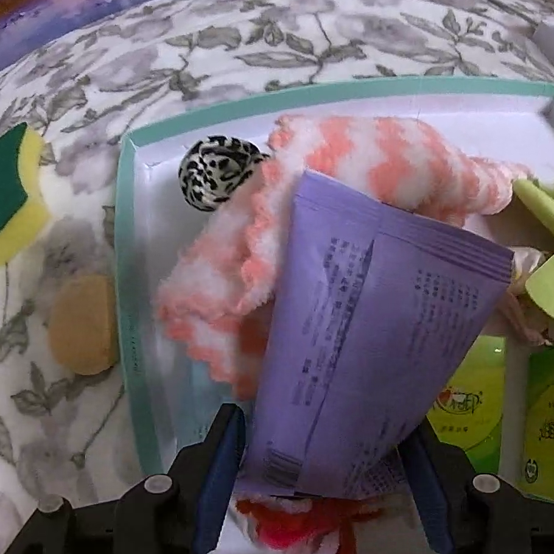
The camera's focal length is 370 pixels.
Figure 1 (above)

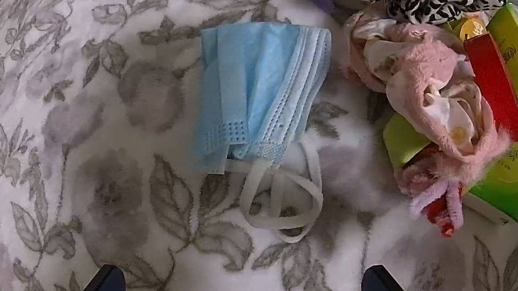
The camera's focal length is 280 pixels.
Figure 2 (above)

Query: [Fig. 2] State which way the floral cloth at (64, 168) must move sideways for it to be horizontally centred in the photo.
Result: Right.
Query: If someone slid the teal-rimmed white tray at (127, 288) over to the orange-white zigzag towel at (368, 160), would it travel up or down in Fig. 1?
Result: Up.
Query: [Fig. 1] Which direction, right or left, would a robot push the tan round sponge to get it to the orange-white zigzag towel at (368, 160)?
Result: Right.
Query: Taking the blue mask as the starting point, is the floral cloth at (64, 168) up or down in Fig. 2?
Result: Down.
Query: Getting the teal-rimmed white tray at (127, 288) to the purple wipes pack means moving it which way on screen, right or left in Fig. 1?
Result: Right.
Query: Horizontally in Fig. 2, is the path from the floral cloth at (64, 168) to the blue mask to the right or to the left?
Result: Right.
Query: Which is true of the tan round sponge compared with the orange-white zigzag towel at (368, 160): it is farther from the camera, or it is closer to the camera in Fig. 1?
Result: Farther.
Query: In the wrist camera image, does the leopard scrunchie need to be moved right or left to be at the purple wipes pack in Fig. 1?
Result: Right.
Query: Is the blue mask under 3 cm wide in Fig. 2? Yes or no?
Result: No.
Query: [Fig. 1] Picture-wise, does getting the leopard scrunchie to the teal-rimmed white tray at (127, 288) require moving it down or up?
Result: Down.
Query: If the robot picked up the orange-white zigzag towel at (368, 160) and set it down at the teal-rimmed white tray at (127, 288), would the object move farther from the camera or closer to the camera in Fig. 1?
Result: Farther.
